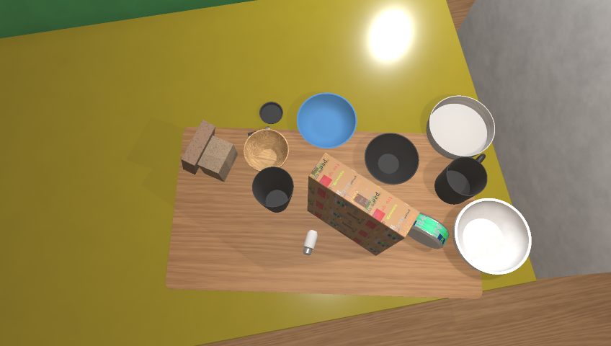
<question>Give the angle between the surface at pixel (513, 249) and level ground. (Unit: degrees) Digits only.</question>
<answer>48</answer>
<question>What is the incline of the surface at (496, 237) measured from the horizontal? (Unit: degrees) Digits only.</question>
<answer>0</answer>
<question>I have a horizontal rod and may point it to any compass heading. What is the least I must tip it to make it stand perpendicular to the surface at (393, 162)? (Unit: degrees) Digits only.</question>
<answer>90</answer>
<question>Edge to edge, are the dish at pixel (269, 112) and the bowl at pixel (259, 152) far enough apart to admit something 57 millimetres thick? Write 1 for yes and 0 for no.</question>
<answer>0</answer>
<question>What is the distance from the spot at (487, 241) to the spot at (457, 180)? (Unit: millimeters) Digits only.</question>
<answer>135</answer>
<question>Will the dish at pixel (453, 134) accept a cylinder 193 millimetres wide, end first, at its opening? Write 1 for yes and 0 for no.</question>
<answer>0</answer>
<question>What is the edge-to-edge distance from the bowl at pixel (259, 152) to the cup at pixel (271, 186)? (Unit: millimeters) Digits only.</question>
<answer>22</answer>
